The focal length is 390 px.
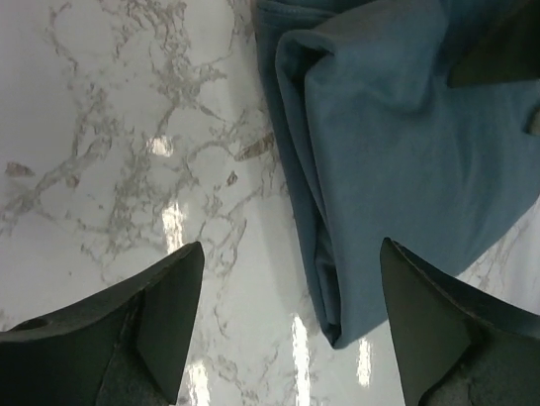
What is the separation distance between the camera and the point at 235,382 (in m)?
0.239

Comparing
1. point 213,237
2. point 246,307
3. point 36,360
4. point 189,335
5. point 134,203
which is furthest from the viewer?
point 246,307

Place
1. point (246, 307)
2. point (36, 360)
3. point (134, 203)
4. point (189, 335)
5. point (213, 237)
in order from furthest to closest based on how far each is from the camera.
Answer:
point (246, 307)
point (213, 237)
point (134, 203)
point (189, 335)
point (36, 360)

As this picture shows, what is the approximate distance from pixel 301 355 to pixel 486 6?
0.265 m

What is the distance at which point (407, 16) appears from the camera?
0.659ft

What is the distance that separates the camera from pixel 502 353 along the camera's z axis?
0.059 meters

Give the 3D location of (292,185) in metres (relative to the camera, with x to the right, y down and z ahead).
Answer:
(0.013, -0.010, 0.220)

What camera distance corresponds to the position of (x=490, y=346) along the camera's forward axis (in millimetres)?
63

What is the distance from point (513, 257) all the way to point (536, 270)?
82 mm

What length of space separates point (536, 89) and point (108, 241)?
1.024ft

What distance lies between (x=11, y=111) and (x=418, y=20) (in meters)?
0.197

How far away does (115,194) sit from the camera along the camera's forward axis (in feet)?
0.576

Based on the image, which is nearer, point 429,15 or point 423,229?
point 429,15

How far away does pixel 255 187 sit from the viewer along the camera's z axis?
0.214 meters

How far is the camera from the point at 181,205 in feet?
0.634

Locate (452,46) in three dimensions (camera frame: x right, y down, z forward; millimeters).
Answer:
(115, -99, 236)

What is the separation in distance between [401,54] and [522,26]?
9.5cm

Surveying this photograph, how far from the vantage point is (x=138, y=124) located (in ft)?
0.571

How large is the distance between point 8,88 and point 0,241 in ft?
0.191

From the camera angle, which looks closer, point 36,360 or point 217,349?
point 36,360

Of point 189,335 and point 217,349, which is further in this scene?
point 217,349

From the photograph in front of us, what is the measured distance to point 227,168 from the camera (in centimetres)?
20.3

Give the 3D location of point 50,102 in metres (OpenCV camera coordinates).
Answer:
(-0.085, -0.039, 0.155)
